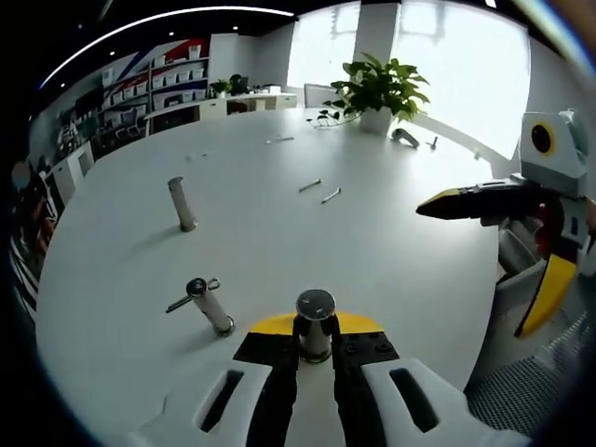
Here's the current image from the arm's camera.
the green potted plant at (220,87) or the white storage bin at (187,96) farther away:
the white storage bin
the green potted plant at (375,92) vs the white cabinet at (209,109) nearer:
the green potted plant
